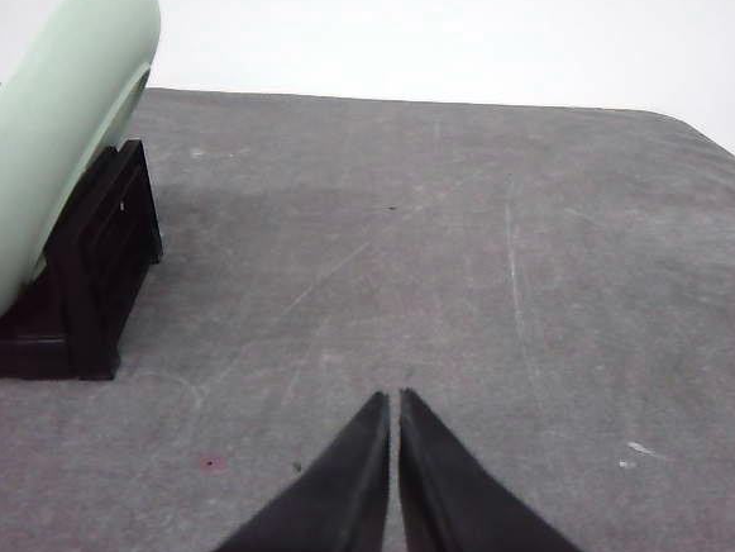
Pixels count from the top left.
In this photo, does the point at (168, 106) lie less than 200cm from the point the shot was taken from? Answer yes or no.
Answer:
yes
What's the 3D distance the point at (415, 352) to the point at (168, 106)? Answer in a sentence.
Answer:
The distance separating the point at (415, 352) and the point at (168, 106) is roughly 452mm.
